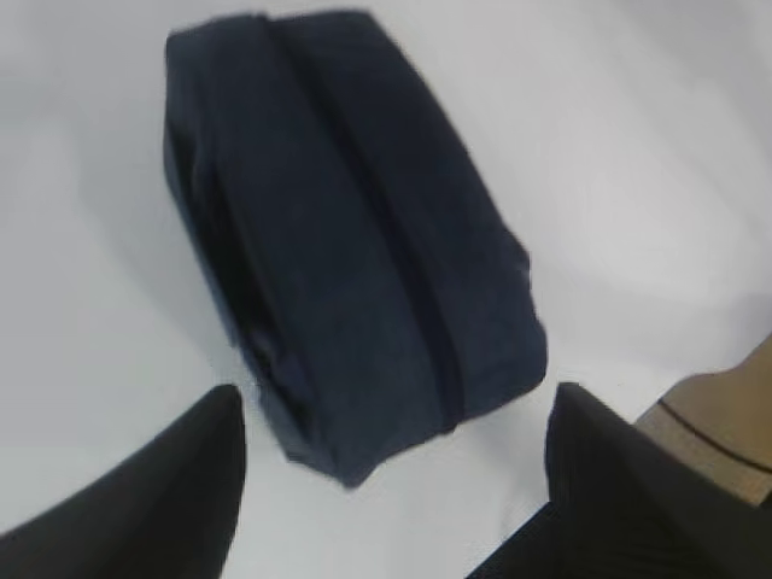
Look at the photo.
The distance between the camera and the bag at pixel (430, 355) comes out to 9.6 in.
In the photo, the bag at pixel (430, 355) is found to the right of the gripper.
